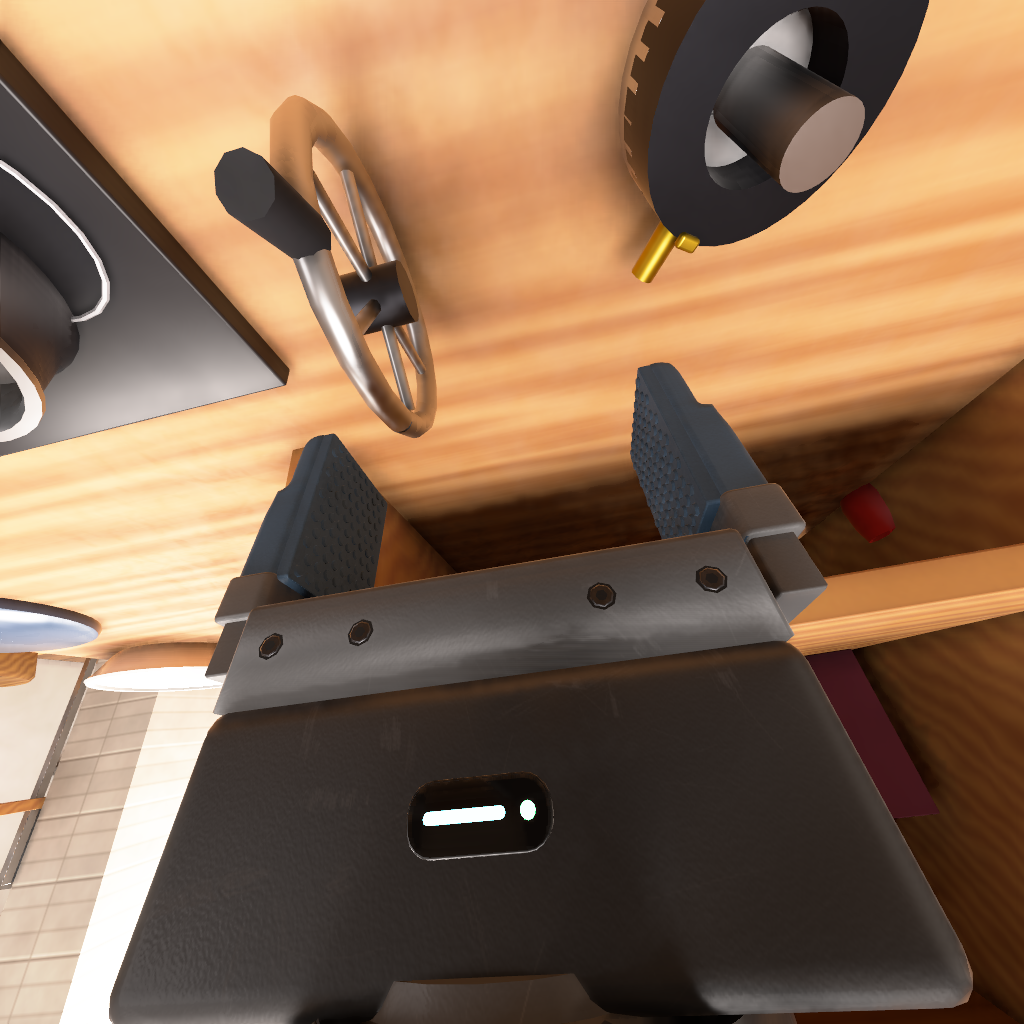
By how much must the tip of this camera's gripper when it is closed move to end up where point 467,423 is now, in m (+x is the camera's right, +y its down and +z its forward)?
(-0.036, -0.062, 0.228)

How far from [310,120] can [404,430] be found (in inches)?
4.19

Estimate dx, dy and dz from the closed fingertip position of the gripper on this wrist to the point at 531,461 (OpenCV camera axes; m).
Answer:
(0.029, -0.034, 0.294)

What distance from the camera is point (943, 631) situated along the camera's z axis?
517mm

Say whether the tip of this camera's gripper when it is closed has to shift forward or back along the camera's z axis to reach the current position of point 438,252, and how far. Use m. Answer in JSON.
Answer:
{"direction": "forward", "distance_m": 0.097}

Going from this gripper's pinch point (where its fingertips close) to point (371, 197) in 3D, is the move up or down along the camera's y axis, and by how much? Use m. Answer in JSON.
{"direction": "up", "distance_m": 0.132}

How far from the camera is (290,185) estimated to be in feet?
0.336

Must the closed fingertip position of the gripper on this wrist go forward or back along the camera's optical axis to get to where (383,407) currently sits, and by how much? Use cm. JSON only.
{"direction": "forward", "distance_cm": 2.1}

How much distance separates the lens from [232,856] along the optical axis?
0.050 metres

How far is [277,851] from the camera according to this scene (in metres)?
0.050

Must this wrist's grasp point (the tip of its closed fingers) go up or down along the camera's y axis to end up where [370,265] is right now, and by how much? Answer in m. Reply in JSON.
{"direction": "up", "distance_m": 0.090}

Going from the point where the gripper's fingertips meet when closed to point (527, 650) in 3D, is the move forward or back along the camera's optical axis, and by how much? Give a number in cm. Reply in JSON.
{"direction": "back", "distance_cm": 7.0}

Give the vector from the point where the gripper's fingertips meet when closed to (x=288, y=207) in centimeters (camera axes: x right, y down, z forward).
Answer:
(-5.3, -5.8, -3.0)

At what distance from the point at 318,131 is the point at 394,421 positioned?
10.2 centimetres

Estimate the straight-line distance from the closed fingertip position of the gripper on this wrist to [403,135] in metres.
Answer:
0.173

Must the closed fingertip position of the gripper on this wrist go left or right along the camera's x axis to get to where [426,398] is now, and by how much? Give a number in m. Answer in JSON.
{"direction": "left", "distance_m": 0.043}

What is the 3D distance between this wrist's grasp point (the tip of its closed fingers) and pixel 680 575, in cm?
8.3

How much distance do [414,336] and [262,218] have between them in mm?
139

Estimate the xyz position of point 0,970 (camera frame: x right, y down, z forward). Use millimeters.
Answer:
(-1869, 1675, 1364)

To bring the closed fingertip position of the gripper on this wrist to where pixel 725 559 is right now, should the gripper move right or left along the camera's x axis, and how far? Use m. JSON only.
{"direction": "right", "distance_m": 0.042}
